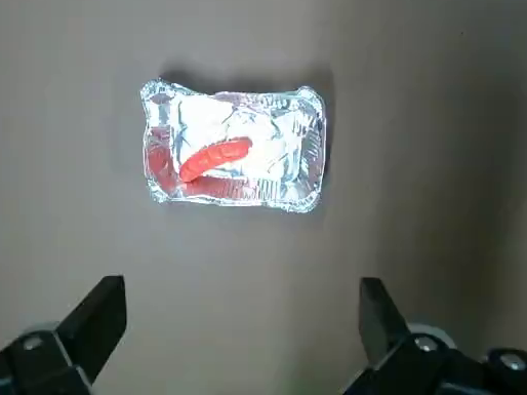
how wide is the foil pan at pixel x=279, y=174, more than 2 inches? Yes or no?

yes

